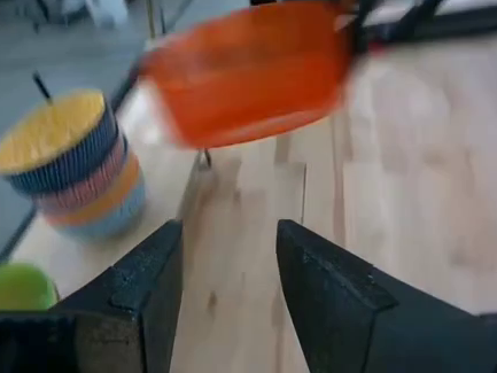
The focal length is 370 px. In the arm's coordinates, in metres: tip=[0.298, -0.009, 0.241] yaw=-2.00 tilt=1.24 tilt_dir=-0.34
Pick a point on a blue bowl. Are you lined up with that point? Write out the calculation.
Blue bowl: at (75, 164)
Going straight down, the gripper lands: below the picture
Offset right in the picture ~ -0.142 m
Offset up in the picture ~ 0.180 m
Picture right, in the arm's axes = (cos(yaw), sin(yaw)) = (cos(-2.00), sin(-2.00)) = (-0.416, -0.909)
Picture up, in the arm's axes = (-sin(yaw), cos(yaw)) = (0.909, -0.416)
Move = offset right * picture right + offset up * picture up = -0.142 * (-0.416, -0.909) + 0.180 * (0.909, -0.416) = (0.223, 0.054) m
New position = tip + move = (0.298, -0.009) + (0.223, 0.054) = (0.521, 0.045) m
Distance to move = sqrt(0.223**2 + 0.054**2) = 0.229 m
Lined up (within 0.02 m)? 0.229 >= 0.02, so no
